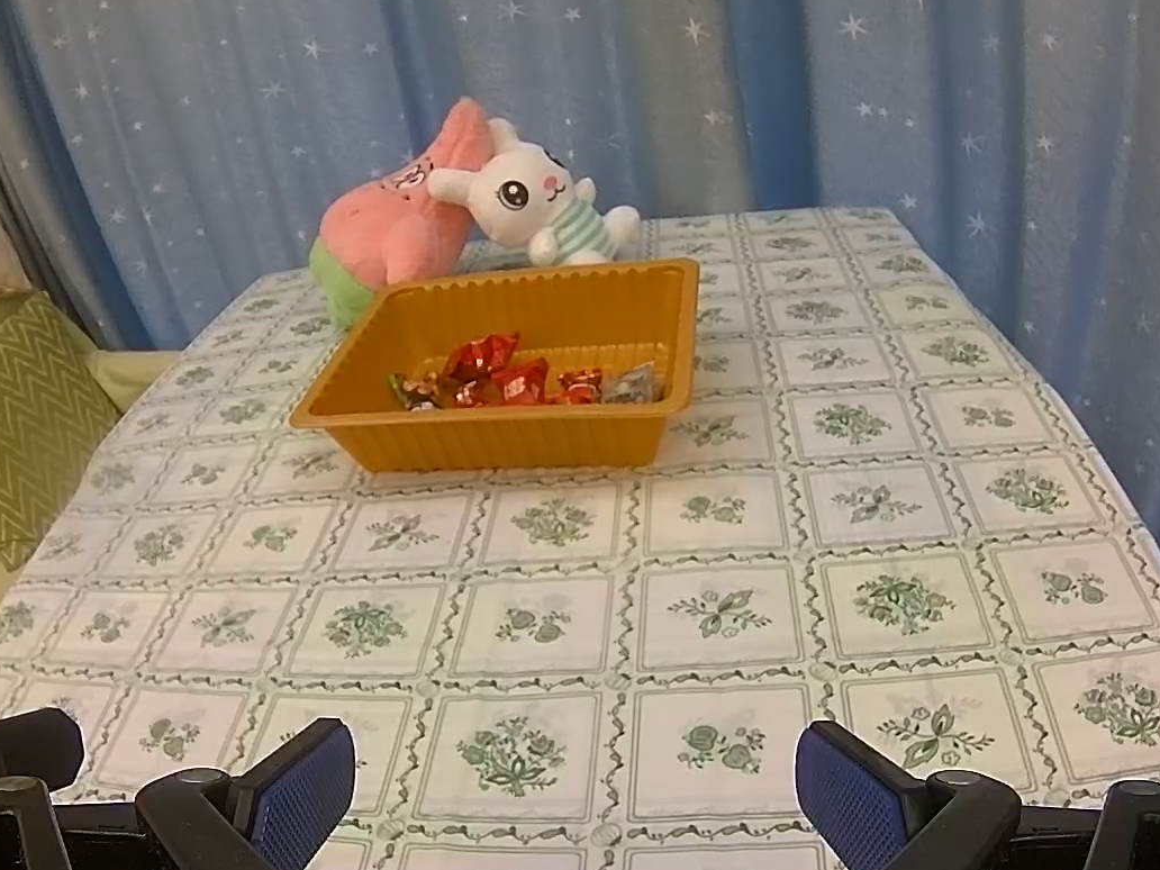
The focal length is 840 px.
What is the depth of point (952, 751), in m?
0.346
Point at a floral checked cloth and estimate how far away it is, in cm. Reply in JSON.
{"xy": [574, 679], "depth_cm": 42.0}
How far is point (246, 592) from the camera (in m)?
0.513
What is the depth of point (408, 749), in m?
0.399
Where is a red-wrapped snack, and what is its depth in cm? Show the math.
Position in the image: (474, 360)
Edges: (444, 371), (516, 347)
Size in the image = sqrt((516 - 444)^2 + (371 - 347)^2) = 76 px
Physical size ≈ 6.1 cm
Distance from the camera = focal length * physical size / size in the image = 840 * 6.1 / 76 = 67.4 cm
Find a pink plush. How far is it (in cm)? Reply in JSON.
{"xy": [387, 233], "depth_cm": 71.8}
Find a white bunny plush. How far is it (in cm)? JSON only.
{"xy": [524, 197], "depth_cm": 73.0}
